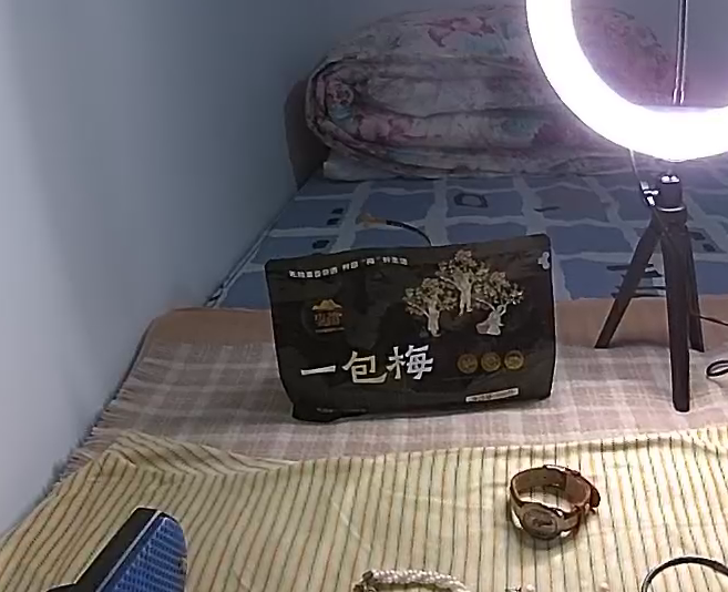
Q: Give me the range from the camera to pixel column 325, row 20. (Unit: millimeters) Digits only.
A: 1602
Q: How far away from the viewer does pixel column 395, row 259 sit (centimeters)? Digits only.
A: 55.3
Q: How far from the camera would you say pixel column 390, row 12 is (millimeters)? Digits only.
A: 1678
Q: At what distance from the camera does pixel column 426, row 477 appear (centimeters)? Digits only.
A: 50.7
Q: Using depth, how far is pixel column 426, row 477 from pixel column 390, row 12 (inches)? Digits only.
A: 57.5
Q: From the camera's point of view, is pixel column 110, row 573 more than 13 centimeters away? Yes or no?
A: No.
